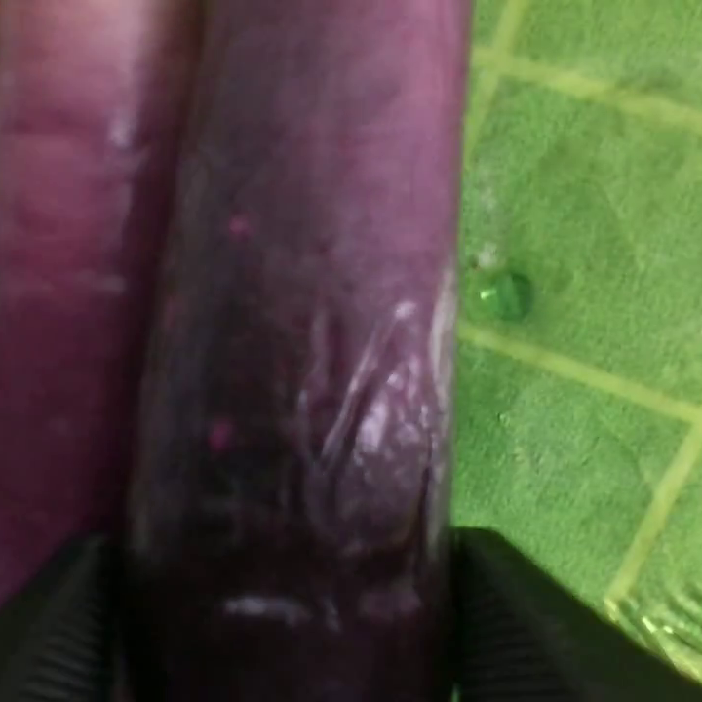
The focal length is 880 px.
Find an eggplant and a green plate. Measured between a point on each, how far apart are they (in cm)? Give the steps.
Eggplant: at (288, 544), depth ≈ 9.4 cm
Green plate: at (655, 337), depth ≈ 13.2 cm
Difference across the image ≈ 6.1 cm
Depth difference = 13.2 - 9.4 = 3.8 cm
Straight-line distance = √(difference across the image² + depth difference²) = √(6.1² + 3.8²) = 7.2 cm
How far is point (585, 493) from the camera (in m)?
0.140
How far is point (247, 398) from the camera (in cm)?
9.5
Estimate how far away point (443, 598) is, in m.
0.102
